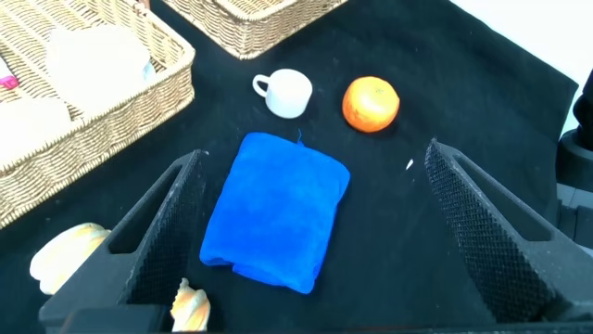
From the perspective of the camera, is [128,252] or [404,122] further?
[404,122]

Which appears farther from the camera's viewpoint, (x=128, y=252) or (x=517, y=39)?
(x=517, y=39)

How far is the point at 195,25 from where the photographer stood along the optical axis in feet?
1.46

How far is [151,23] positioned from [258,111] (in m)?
0.16

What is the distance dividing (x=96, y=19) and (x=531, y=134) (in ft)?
2.26

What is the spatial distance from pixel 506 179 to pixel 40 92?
610 mm

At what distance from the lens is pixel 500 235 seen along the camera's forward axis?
3.28 inches

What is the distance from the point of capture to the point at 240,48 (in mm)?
420

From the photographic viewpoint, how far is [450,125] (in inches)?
18.34

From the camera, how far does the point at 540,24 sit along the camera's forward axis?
62.5cm

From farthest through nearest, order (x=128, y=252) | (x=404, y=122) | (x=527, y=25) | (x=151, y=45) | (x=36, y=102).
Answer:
(x=527, y=25)
(x=404, y=122)
(x=151, y=45)
(x=36, y=102)
(x=128, y=252)

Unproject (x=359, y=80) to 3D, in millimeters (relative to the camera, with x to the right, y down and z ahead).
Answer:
(92, -114, 397)

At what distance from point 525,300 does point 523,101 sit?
0.61 m

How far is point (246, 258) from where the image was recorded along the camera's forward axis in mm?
250

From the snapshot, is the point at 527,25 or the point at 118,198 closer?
the point at 118,198

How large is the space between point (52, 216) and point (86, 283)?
0.27 metres

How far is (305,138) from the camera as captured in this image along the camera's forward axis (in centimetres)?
38.5

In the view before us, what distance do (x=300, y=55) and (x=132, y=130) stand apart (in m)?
0.28

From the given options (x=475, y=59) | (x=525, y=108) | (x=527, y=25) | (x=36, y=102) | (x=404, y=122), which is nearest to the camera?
(x=36, y=102)

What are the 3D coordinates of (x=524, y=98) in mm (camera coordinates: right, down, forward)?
(435, -125, 550)

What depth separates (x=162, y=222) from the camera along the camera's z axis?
8.2cm

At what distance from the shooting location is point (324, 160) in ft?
1.09

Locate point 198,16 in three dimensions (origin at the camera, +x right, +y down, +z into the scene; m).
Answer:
(-0.132, -0.215, 0.427)
